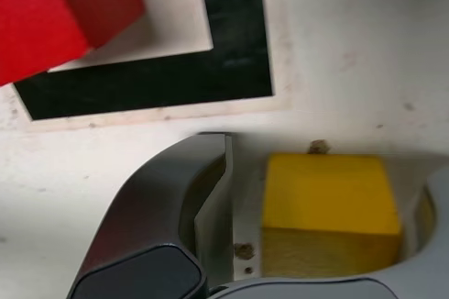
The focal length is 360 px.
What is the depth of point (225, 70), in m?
0.12
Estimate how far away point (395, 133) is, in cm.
12.2
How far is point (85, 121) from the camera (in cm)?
14.1
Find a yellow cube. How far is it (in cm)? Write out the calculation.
Position in the image: (330, 220)
Edge pixels: (263, 215), (397, 215)
Size in pixels = 397 - 263 = 134 px
Physical size: about 3.9 cm
Depth = focal length * physical size / size in pixels = 360 * 3.9 / 134 = 10.5 cm
